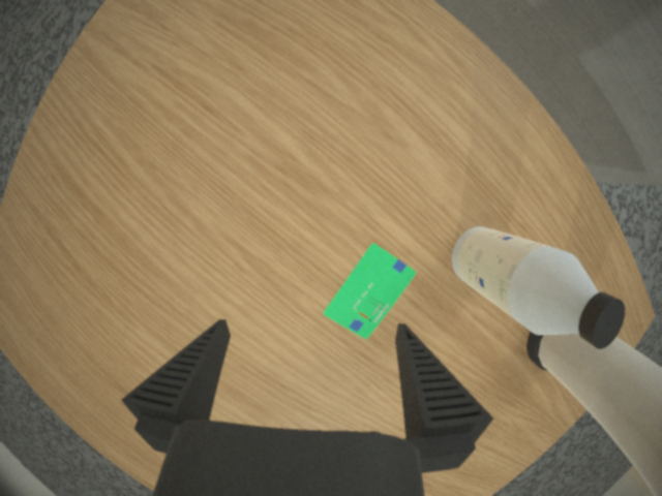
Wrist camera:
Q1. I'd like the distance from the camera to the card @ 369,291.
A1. Approx. 29.4 cm.

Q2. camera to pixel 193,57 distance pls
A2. Approx. 24.7 cm.

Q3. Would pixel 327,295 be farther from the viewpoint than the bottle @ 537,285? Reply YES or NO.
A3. YES.

